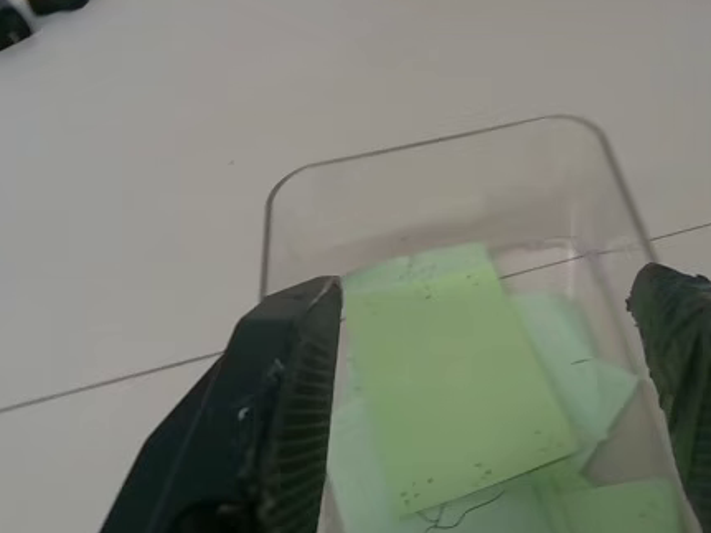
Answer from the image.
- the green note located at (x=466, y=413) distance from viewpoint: 7.7 inches.
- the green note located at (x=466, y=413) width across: 2.2 inches.
